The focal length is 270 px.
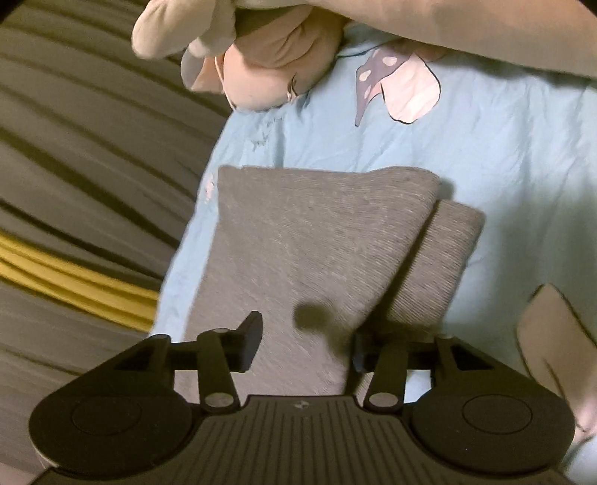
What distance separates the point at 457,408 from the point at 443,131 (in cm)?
16.8

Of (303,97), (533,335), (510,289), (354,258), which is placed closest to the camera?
(533,335)

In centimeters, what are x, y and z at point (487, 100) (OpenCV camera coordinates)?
(12.3, -10.3, 13.1)

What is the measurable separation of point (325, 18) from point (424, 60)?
0.508ft

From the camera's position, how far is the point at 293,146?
29.8 centimetres

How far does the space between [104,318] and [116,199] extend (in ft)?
1.822

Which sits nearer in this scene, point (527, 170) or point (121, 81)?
point (527, 170)

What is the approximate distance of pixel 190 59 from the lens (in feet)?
1.154

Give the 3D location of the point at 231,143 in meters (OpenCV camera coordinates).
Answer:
(-0.123, -0.205, 0.463)

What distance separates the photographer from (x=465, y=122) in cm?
14.2

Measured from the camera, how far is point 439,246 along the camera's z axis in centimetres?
12.7

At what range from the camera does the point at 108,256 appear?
1.045 m

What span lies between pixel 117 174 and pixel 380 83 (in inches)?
47.17

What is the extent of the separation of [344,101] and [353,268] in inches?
7.86

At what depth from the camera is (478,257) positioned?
11.9cm

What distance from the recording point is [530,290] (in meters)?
0.091

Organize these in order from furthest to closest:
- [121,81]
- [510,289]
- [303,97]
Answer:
[121,81] → [303,97] → [510,289]

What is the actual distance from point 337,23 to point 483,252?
1.058ft

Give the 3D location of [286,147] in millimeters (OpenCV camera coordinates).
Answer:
(-16, -128, 309)

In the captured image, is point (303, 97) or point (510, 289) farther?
point (303, 97)

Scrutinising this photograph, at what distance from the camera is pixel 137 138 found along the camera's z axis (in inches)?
39.20

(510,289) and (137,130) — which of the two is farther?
(137,130)

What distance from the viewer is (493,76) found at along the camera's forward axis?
0.421 feet
